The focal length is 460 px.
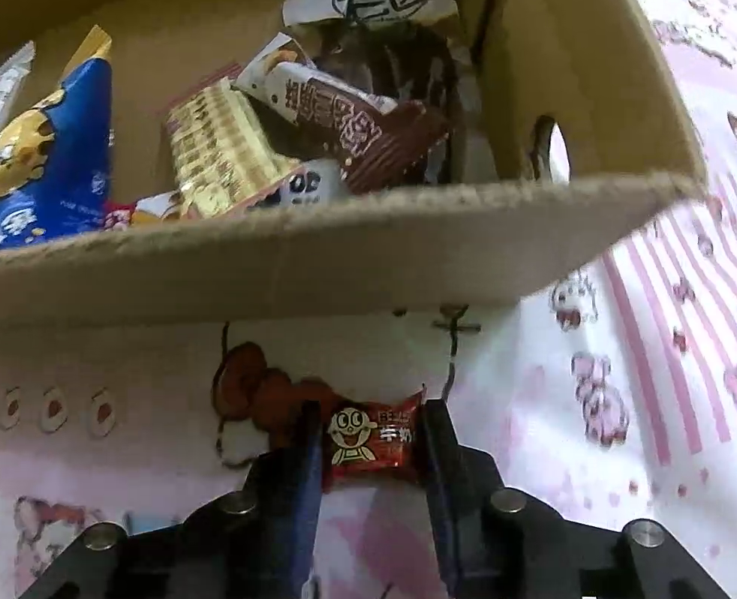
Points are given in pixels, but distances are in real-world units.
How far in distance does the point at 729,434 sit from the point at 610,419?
4.0 centimetres

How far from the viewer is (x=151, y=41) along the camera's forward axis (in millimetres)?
174

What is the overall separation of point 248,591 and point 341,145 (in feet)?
0.332

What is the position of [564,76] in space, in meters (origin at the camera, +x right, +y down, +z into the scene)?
(0.040, -0.046, 0.081)

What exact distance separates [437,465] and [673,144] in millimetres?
75

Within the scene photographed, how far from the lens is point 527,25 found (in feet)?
0.308

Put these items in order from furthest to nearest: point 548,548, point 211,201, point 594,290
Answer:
point 594,290 → point 211,201 → point 548,548

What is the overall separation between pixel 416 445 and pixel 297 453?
0.101ft

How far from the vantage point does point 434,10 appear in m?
0.158

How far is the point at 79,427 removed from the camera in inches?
5.07

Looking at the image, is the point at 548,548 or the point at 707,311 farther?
the point at 707,311

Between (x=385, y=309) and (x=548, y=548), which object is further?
(x=385, y=309)

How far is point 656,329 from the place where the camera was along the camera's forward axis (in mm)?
121

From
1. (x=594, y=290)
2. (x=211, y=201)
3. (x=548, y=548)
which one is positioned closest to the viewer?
(x=548, y=548)

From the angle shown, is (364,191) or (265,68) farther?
(265,68)

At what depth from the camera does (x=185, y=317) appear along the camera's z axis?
5.18 inches

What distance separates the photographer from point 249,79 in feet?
0.464

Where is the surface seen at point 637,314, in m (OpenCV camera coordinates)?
(0.083, 0.005, 0.125)

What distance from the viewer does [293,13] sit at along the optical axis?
0.531ft

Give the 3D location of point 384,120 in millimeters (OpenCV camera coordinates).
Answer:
(4, -45, 111)

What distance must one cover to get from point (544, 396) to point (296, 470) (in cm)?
7.2

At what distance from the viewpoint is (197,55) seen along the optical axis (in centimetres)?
16.9

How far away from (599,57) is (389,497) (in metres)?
0.111
